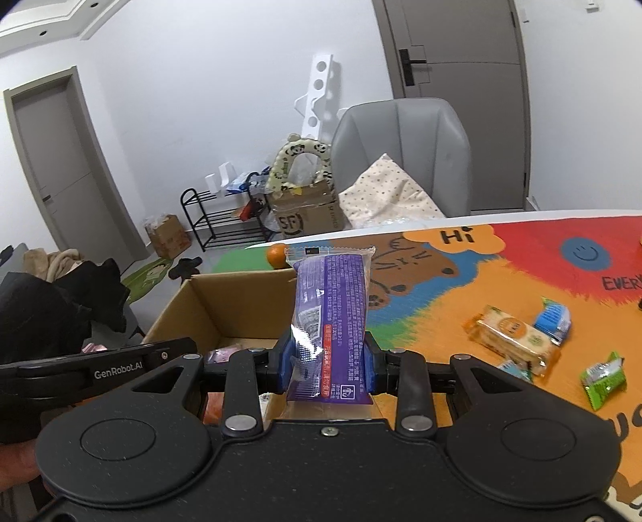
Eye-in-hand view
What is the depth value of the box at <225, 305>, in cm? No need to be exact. 33
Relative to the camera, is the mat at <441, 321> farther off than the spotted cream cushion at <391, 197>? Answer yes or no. no
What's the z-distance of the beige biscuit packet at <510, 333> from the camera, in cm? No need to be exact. 25
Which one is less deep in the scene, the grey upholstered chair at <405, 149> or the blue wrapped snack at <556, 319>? blue wrapped snack
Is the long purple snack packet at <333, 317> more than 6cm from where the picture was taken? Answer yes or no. yes
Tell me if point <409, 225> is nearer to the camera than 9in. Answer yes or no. no
